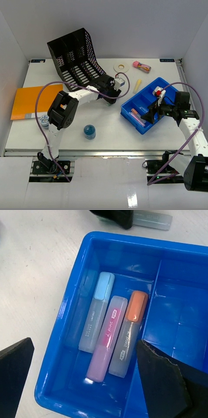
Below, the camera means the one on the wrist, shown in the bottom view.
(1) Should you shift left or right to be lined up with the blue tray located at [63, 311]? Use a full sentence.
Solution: From the hand's current position, the blue tray located at [63, 311] is to the left.
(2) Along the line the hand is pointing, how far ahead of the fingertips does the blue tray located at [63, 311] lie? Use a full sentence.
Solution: For the fingertips to be even with the blue tray located at [63, 311], the arm must advance 6.2 centimeters.
